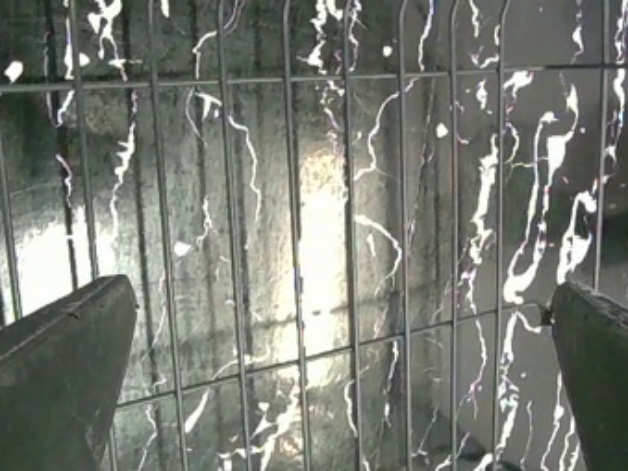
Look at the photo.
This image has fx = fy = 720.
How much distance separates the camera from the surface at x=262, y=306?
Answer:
12.4 inches.
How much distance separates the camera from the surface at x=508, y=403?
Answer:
15.8 inches.
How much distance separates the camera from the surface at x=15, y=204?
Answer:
10.3 inches.
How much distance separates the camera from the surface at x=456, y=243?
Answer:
14.0 inches.
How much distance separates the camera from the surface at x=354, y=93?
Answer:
12.5 inches.
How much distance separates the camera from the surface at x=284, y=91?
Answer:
11.7 inches.
